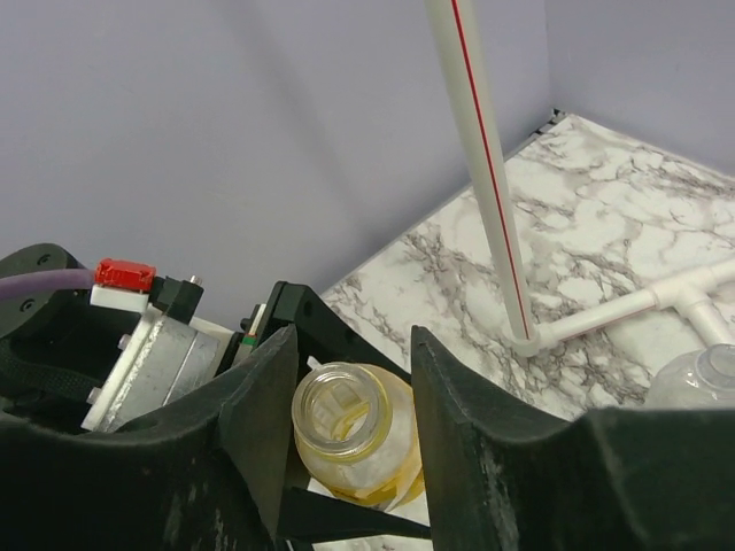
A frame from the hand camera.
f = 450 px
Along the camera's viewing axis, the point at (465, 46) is 24.2 cm out.
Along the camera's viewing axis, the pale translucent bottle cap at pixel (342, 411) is 17.2 cm out.
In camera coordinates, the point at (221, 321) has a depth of 70.5 cm.
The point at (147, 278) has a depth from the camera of 16.2 cm.
